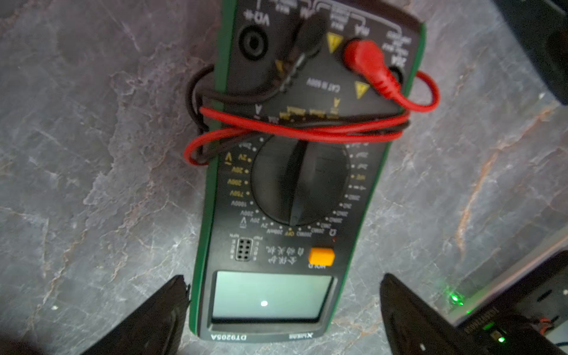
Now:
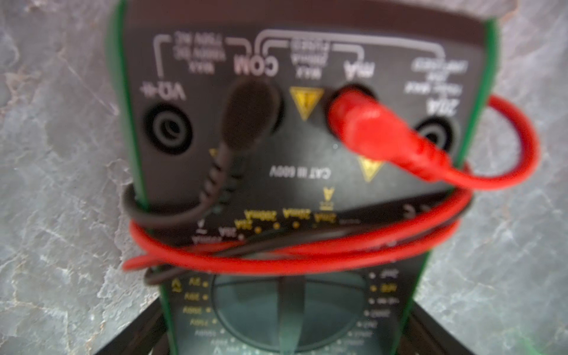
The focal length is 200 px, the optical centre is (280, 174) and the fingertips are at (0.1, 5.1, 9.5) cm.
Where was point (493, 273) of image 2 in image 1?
[402, 195]
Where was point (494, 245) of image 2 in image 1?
[402, 172]
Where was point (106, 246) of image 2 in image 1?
[99, 152]
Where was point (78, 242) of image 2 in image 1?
[71, 146]
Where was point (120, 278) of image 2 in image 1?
[108, 185]
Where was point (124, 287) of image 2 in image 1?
[111, 194]
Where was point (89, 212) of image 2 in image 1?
[86, 117]
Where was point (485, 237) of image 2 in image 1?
[397, 165]
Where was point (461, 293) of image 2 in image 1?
[382, 210]
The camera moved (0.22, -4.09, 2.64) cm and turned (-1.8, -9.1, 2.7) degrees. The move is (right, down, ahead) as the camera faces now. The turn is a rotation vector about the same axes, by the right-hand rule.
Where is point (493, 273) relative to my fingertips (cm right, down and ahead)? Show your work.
In image 1: (402, 195)
Lens distortion: small
Corrected for the turn = (402, 195) rotated by (1.8, 9.1, -2.7) degrees = (451, 184)
Shift in y = 184 - 273 = -89 px
Pixels from centre = 184 - 174 = 10 px
Depth = (focal length · move down - pixels from centre · move ahead) / shift = (200 · (-4.09) - 10 · 2.64) / (-89) = (-818 - 26.4) / (-89) = -844.4 / (-89) = 9.5 cm
Right of the camera ≈ 10.2 cm
Down from the camera ≈ 4.4 cm
Offset = (right, down, depth) - fingertips = (10.2, 4.4, 9.5) - (0.1, 5.1, 9.5) = (10.1, -0.7, 0.0) cm
Is that point where the fingertips would close? no
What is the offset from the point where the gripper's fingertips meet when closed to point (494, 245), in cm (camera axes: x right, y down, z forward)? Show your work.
In image 1: (402, 172)
Lens distortion: small
Corrected for the turn = (402, 172) rotated by (1.8, 9.1, -2.7) degrees = (450, 158)
Shift in y = 158 - 245 = -87 px
Pixels from centre = 158 - 174 = -16 px
Depth = (focal length · move down - pixels from centre · move ahead) / shift = (200 · (-4.09) - (-16) · 2.64) / (-87) = (-818 - (-42.24)) / (-87) = -775.76 / (-87) = 8.9 cm
Right of the camera ≈ 9.6 cm
Down from the camera ≈ 3.0 cm
Offset = (right, down, depth) - fingertips = (9.6, 3.0, 8.9) - (0.1, 5.1, 9.5) = (9.5, -2.1, -0.6) cm
Is that point where the fingertips would close? no
